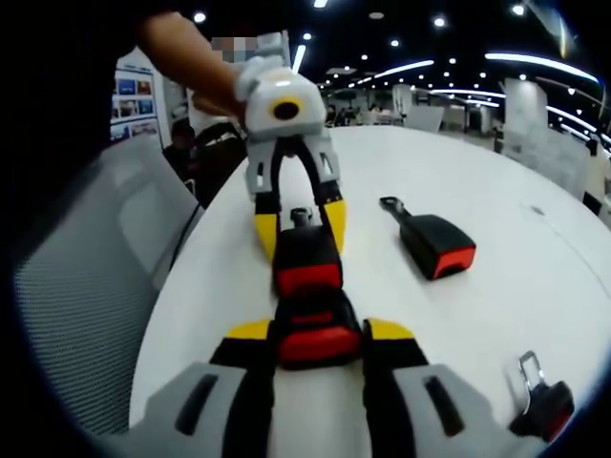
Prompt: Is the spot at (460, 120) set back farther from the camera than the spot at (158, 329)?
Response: Yes

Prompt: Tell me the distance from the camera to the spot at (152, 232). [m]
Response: 0.208

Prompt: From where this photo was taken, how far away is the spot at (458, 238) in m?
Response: 0.138

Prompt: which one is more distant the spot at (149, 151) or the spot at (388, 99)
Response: spot at (388, 99)

